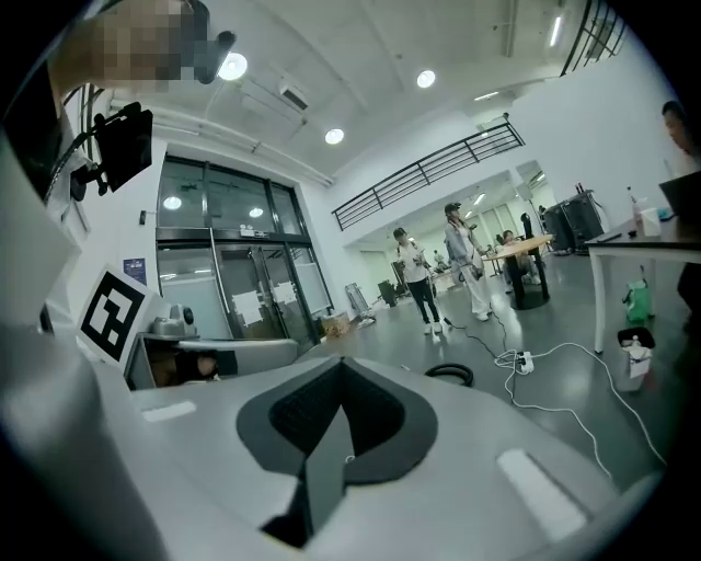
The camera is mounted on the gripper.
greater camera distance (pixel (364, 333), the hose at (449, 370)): pixel (364, 333)
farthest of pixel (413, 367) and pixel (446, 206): pixel (446, 206)
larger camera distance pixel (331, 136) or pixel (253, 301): pixel (331, 136)
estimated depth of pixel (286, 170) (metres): 4.23
